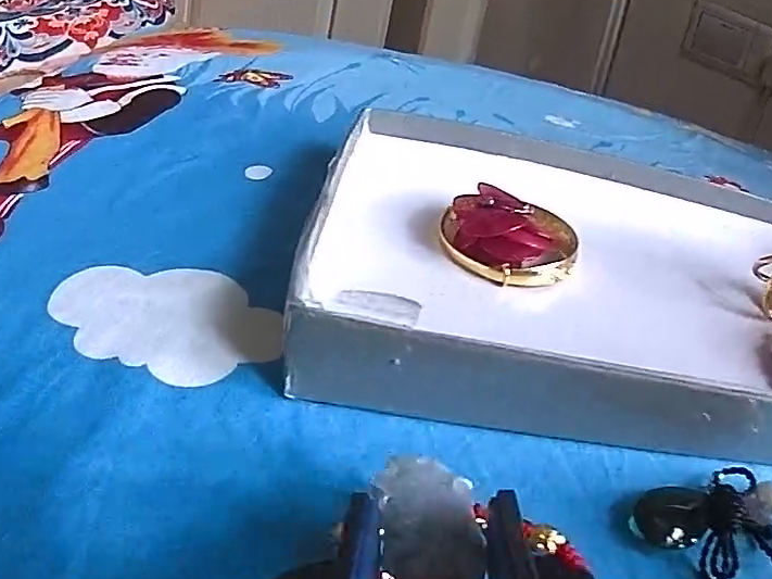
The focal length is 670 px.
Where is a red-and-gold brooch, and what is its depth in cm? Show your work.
Position in the image: (508, 237)
Opposite edges: (444, 212), (571, 270)
Apparent size = √((571 − 444)² + (270 − 212)²) = 140 px
Physical size ≈ 5.6 cm
Depth = focal length × physical size ÷ apparent size = 670 × 5.6 ÷ 140 = 26.8 cm
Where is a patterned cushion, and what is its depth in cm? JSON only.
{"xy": [25, 34], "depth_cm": 52.7}
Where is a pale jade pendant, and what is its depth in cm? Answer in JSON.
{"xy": [427, 528], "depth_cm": 12.0}
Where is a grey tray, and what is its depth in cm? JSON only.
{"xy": [611, 403], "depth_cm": 18.9}
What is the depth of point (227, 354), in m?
0.203
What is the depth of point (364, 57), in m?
0.462
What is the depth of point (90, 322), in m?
0.203
